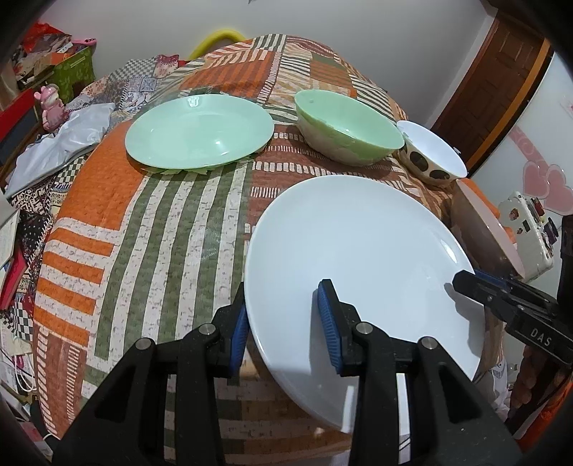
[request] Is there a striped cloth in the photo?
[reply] Yes, a striped cloth covers the surface under the dishes.
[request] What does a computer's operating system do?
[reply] It manages the computer's hardware and lets other programs run.
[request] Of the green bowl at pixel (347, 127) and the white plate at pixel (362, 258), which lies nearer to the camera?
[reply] The white plate.
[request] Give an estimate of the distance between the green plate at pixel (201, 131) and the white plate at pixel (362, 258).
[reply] 9.0 in.
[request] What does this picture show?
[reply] It shows a black gripper reaching towards a large white dish, with other bowls and a pale green plate on a striped cloth.
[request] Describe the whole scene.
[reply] Several dishes sit on a cloth with orange, brown and green stripes, including a big white one at the front and pale green ones behind it. Black gripper fingers come in from the bottom and right edges. Assorted clutter lies along the left side, and a brown door and pale walls are in the background.
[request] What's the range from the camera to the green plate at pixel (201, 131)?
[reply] 9.2 in.
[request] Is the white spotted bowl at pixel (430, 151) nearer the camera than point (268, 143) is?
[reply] Nope.
